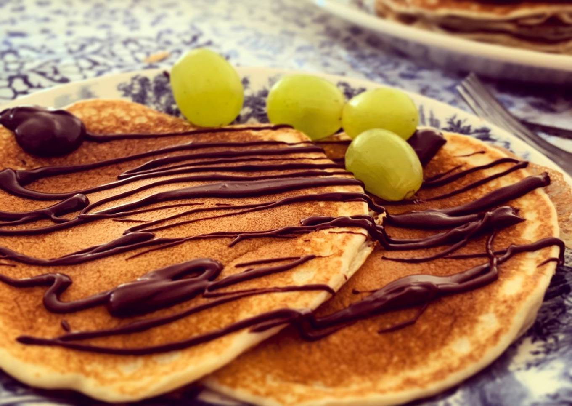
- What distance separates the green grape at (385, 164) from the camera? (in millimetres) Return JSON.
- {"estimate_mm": 259}
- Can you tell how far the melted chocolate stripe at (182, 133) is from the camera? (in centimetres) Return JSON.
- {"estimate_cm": 29}
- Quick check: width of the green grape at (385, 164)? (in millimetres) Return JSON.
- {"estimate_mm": 20}
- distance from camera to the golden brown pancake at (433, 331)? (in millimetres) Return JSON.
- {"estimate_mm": 222}
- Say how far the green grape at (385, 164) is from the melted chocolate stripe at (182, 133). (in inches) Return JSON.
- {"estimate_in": 3}
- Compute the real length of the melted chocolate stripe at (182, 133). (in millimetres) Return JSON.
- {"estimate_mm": 70}
